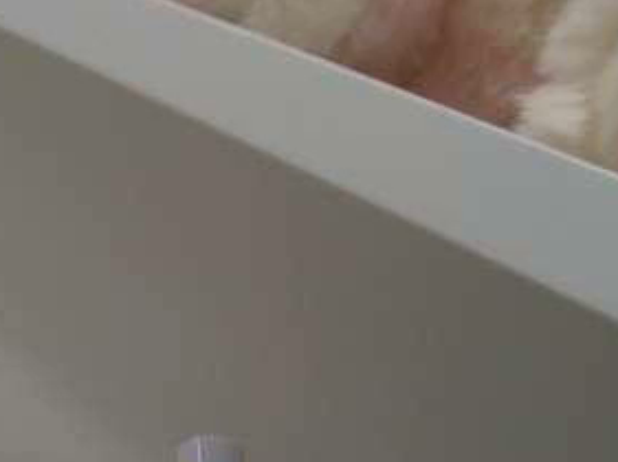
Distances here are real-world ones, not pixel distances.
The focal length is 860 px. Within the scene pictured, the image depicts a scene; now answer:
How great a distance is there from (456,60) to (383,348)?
0.184 meters

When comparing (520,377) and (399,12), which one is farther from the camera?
(520,377)

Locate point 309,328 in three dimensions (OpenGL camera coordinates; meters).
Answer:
(0.000, -0.046, -0.408)

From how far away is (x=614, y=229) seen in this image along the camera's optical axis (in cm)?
12.5

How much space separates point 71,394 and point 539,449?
0.258 m

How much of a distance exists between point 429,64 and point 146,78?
8.8cm

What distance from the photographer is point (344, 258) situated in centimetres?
40.4

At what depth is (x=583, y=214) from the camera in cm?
12.7

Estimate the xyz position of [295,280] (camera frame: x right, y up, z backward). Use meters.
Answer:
(-0.007, -0.024, -0.415)

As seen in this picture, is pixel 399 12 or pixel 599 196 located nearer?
pixel 599 196

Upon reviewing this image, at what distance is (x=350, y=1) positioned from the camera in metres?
0.194

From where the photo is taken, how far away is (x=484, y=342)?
36.9 cm

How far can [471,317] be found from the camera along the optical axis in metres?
0.373

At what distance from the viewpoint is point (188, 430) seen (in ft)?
1.420

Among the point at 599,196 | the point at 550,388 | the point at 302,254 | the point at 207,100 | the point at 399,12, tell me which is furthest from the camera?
the point at 302,254

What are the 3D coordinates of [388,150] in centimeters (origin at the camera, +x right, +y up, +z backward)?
(1.2, 1.2, -14.2)

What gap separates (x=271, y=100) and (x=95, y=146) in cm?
35.2

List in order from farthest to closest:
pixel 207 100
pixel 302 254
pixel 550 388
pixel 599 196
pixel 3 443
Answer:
pixel 3 443 → pixel 302 254 → pixel 550 388 → pixel 207 100 → pixel 599 196

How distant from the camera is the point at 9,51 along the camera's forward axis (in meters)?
0.529

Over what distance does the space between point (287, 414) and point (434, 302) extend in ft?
0.290

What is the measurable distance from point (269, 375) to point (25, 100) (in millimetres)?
238

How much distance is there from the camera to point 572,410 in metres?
0.349
